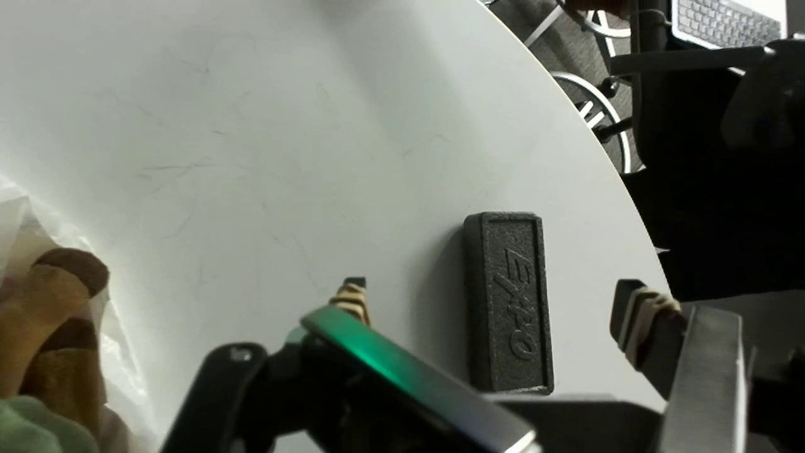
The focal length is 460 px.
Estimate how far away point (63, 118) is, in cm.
26.9
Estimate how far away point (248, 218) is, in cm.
29.6
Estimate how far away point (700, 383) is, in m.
0.090
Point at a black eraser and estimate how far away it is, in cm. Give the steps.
Position in the image: (512, 314)
Endpoints: (467, 305), (547, 301)
Size in pixels = sqrt((547 - 467)^2 + (305 - 301)^2) = 80 px
Actual size ≈ 5.6 cm
Depth = focal length * actual size / size in pixels = 460 * 5.6 / 80 = 32.2 cm
